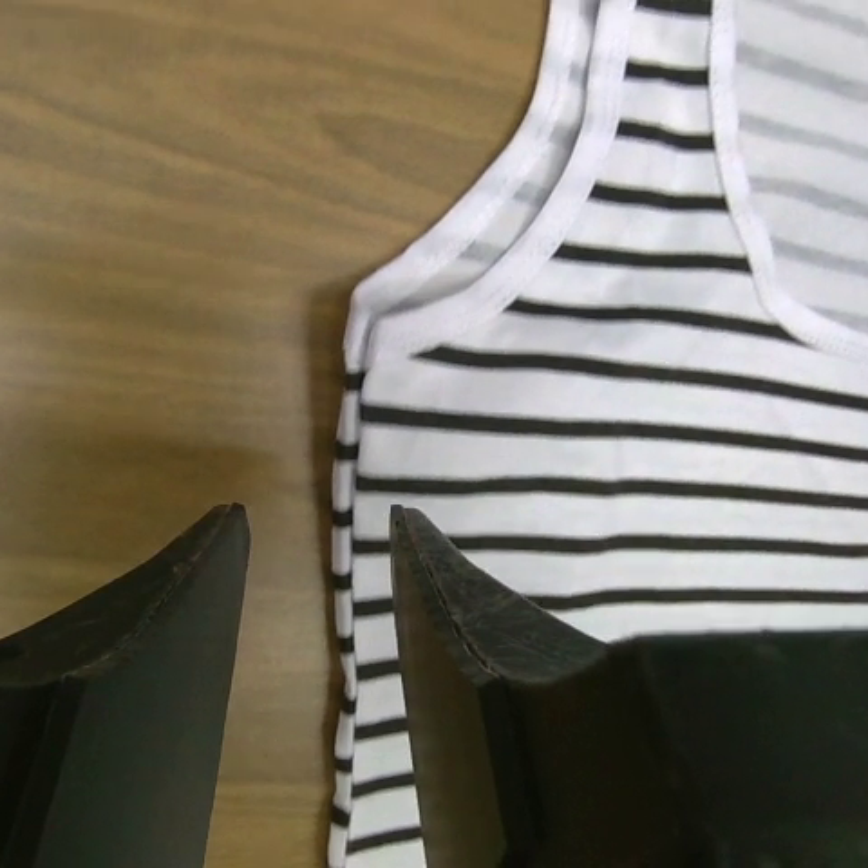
Q1. how far in front of the tool tip is the striped cloth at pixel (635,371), along the approach
I need it in inches. Return JSON.
A1. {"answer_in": 2.8}

Q2. how far in front of the tool tip is the neckline at pixel (807,324), along the approach
I need it in inches. Return JSON.
A2. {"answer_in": 3.9}

Q3. Does the hand's line of travel pass the striped cloth at a distance of 2in or less? Return JSON.
A3. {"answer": false}

